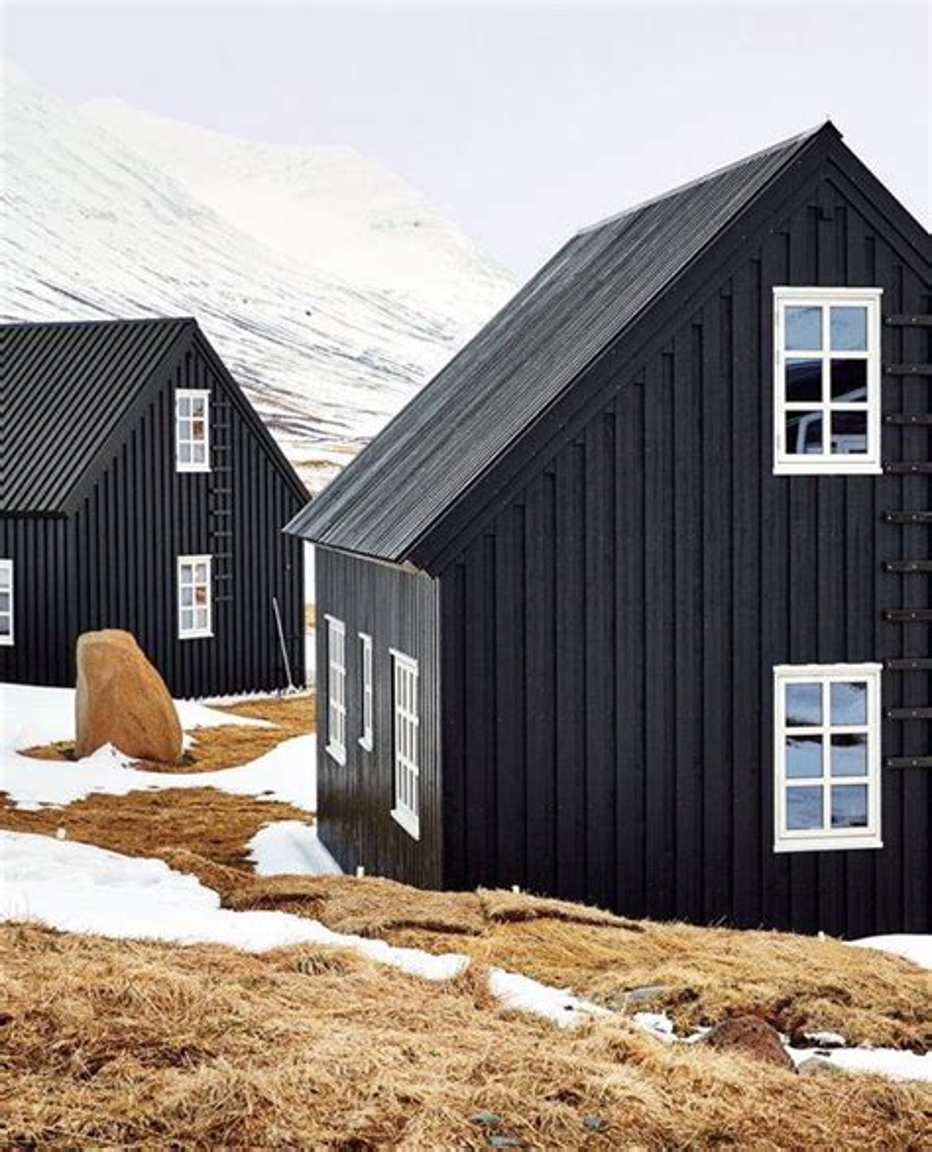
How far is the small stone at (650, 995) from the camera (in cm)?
1032.0
